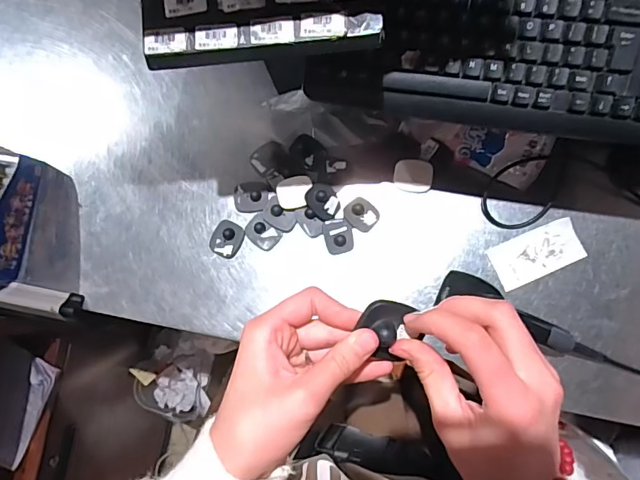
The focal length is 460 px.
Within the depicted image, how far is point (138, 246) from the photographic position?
25.14 inches

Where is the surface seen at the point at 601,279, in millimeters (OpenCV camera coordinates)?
(344, 48, 568)

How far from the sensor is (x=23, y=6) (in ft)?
2.32

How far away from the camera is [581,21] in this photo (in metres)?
0.40

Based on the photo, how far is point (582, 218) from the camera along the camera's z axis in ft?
1.91

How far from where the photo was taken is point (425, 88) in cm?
44.1

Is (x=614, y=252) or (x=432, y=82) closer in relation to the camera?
(x=432, y=82)

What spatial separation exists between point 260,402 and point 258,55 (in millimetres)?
279

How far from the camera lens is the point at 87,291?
641 millimetres

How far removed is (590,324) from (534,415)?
389mm

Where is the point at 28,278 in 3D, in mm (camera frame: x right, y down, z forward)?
(-414, 55, 660)

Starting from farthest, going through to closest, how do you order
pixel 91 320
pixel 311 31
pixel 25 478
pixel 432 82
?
pixel 25 478 > pixel 91 320 > pixel 432 82 > pixel 311 31

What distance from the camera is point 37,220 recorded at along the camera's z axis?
2.187ft

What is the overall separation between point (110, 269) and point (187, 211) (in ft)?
0.45

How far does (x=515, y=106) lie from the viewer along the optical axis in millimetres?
429

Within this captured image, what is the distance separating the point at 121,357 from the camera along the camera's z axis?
1111 millimetres

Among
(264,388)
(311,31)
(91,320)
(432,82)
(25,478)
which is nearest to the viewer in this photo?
(264,388)

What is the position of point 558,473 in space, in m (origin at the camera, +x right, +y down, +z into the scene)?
(0.137, 0.135, 0.268)

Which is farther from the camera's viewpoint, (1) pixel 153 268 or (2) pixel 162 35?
(1) pixel 153 268

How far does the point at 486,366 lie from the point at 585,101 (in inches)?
11.79

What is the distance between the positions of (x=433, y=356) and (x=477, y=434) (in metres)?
0.05

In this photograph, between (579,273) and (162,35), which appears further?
(579,273)

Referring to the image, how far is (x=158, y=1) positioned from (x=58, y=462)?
0.88m
